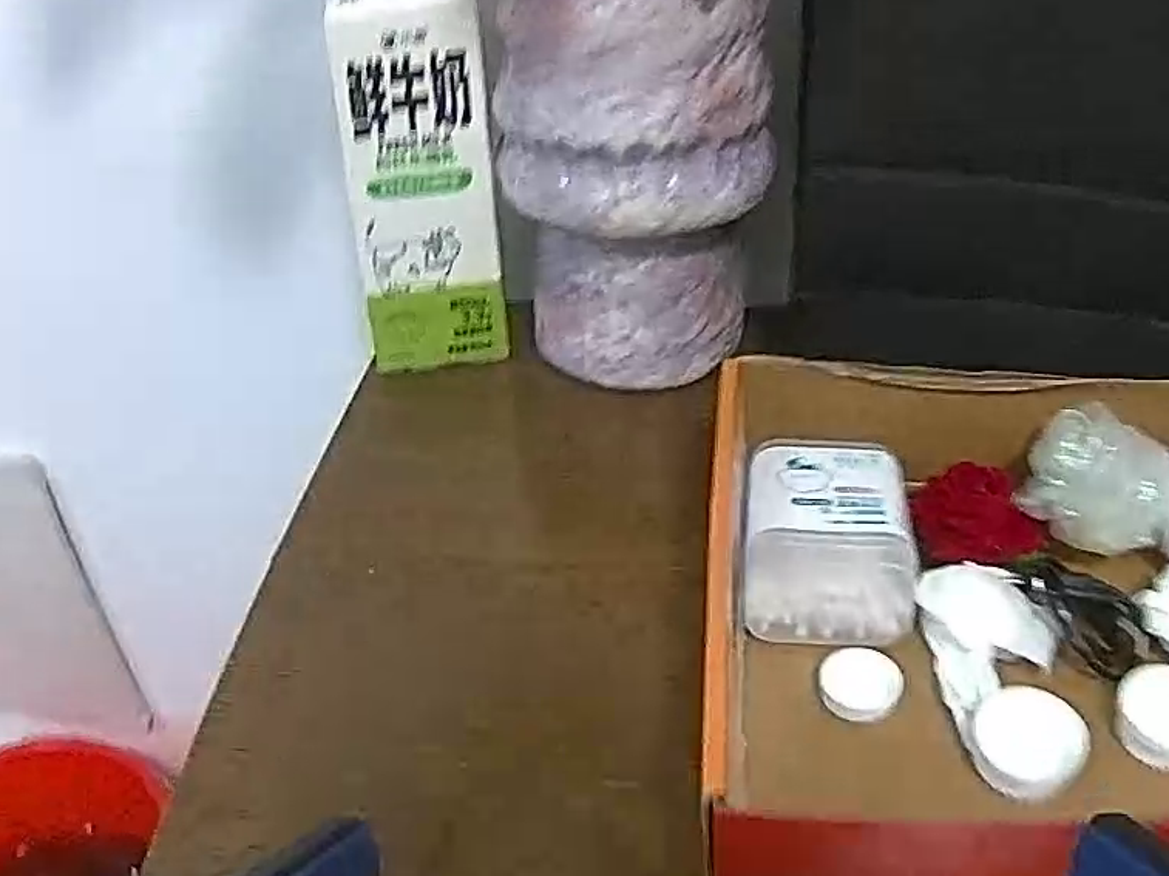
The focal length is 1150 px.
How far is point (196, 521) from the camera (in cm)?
82.5
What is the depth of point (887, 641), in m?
0.444
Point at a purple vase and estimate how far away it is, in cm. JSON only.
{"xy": [630, 78], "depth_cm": 45.9}
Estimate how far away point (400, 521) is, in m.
0.507
